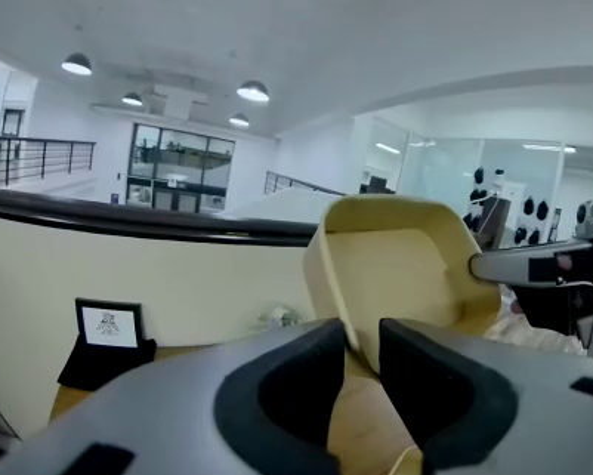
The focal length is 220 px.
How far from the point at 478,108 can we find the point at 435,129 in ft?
2.774

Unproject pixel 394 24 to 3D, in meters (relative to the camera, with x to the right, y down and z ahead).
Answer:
(0.983, -2.499, 1.736)

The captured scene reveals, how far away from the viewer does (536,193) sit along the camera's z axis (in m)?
1.727

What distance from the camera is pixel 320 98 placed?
10.548ft

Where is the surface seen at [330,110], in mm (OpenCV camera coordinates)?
(438, -1910, 3004)

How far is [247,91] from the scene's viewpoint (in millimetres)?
3089

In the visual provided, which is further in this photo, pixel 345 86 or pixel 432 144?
pixel 432 144

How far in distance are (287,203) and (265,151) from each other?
4.495 metres

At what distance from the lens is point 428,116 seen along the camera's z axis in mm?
3068

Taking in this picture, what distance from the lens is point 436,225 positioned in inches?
7.13

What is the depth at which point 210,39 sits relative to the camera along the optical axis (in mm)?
2963

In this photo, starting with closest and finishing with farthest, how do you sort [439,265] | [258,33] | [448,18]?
[439,265], [448,18], [258,33]

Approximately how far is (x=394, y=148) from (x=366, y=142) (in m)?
0.740

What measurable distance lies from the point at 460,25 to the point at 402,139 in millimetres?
2403

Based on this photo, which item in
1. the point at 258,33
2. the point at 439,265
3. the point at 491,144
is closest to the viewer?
the point at 439,265

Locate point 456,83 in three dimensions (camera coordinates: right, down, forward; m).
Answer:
(1.195, -1.218, 1.192)

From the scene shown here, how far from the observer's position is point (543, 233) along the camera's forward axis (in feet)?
5.431

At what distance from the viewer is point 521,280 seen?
0.107 meters

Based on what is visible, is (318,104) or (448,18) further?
(318,104)

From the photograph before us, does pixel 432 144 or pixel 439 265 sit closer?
pixel 439 265

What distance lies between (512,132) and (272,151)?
18.017 feet

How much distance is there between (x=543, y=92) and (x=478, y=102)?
979mm

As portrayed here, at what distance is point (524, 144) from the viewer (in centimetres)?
180.5
